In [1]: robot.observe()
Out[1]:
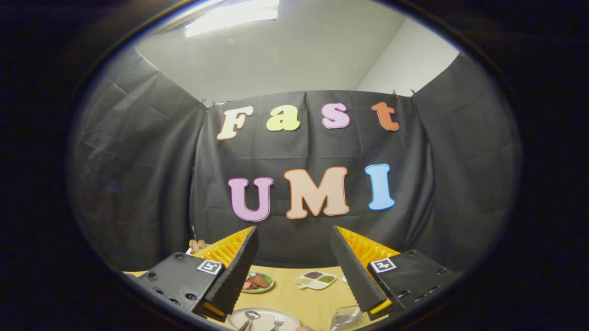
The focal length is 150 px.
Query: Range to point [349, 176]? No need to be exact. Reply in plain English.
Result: Maybe 82 cm.
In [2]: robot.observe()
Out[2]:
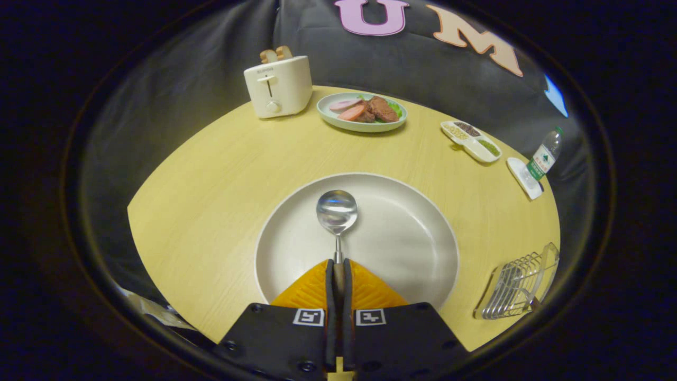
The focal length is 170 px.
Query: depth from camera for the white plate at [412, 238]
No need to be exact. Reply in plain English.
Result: Roughly 18 cm from the viewpoint.
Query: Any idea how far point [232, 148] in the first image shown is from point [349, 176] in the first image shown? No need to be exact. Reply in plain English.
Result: I'd say 80 cm.
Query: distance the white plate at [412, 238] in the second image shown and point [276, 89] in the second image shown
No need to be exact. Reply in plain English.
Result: They're about 41 cm apart.
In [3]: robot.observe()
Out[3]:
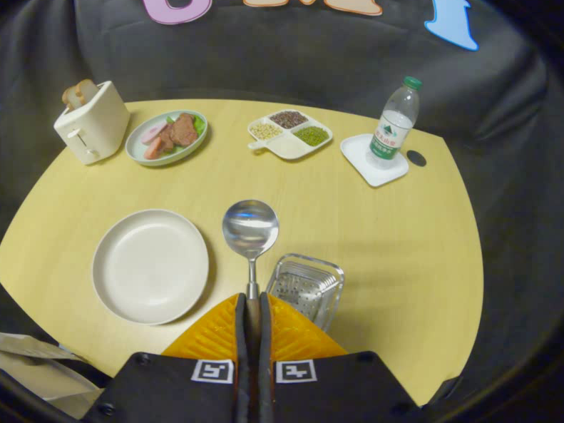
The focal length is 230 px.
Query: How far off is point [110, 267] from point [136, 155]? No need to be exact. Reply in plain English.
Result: Best guess: 32 cm.
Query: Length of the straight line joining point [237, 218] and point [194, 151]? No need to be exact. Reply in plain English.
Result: Somewhere around 38 cm.
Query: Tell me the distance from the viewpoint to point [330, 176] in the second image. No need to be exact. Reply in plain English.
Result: Approximately 20 cm.
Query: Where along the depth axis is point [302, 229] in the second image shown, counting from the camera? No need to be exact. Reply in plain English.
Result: It's 19 cm away.
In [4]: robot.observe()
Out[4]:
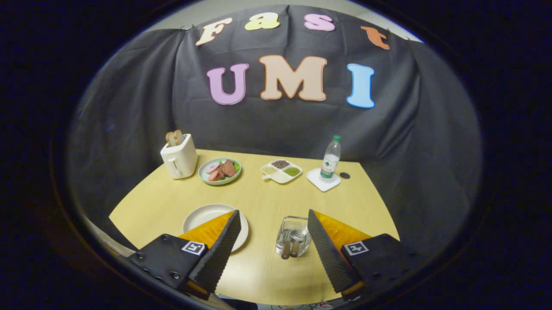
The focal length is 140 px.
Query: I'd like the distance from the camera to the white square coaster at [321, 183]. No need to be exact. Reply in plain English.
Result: I'd estimate 58 cm.
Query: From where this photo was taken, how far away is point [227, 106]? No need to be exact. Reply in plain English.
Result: The depth is 76 cm.
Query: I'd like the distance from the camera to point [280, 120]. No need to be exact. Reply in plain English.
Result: Roughly 76 cm from the viewpoint.
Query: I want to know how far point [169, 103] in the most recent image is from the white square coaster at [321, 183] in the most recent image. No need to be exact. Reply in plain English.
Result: It's about 119 cm.
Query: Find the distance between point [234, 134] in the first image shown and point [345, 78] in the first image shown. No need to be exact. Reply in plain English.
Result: About 243 cm apart.
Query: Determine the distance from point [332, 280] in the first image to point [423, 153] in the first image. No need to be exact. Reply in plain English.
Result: That's roughly 98 cm.
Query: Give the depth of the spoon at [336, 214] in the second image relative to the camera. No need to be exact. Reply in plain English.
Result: The camera is 19 cm from the spoon at [336, 214] in the second image.
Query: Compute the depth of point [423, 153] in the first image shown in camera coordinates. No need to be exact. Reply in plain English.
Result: Point [423, 153] in the first image shown sits about 71 cm away.
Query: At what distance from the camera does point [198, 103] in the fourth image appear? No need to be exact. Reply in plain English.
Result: Depth: 76 cm.
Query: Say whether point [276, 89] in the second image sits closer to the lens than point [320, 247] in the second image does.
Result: no
